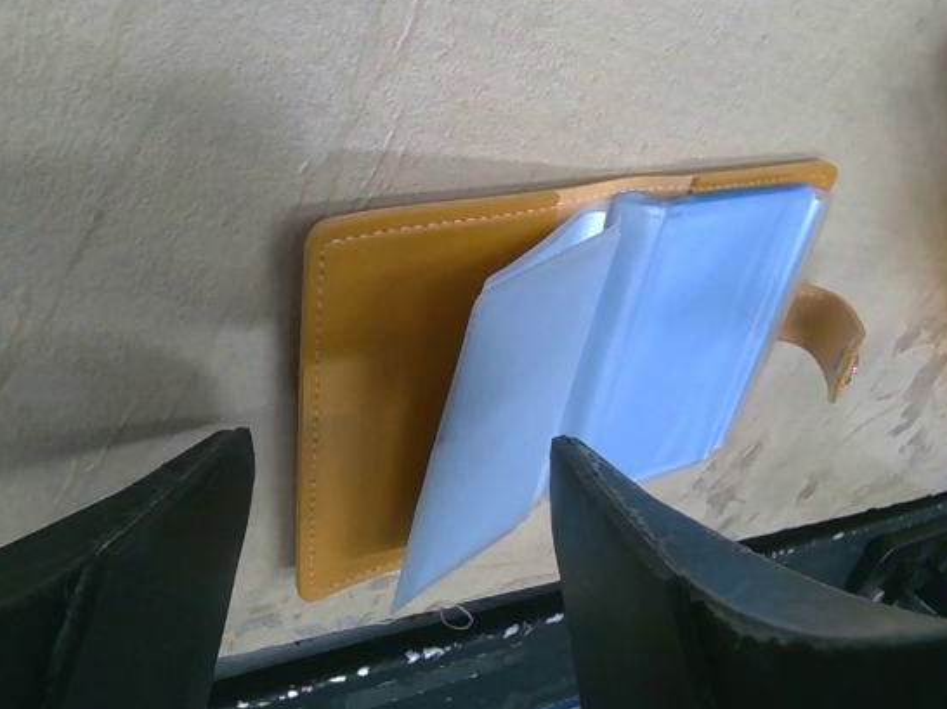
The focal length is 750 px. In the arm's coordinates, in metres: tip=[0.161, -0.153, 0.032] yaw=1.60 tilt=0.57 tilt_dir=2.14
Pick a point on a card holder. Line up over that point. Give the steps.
Card holder: at (403, 260)
Where the gripper would land: (360, 400)
Gap right in the image ~ 0.010 m
Gap up in the image ~ 0.032 m
Image right, in the arm's axes = (cos(yaw), sin(yaw)) = (cos(1.60), sin(1.60)) = (-0.029, 1.000)
Image up, in the arm's axes = (-sin(yaw), cos(yaw)) = (-1.000, -0.029)
Move = gap right * image right + gap up * image up = 0.010 * (-0.029, 1.000) + 0.032 * (-1.000, -0.029) = (-0.032, 0.009) m
Goal = tip + move = (0.161, -0.153) + (-0.032, 0.009) = (0.129, -0.144) m
Length of the move = sqrt((-0.032)**2 + 0.009**2) = 0.033 m
Lined up before moving (within 0.02 m)? 0.033 >= 0.02, so no
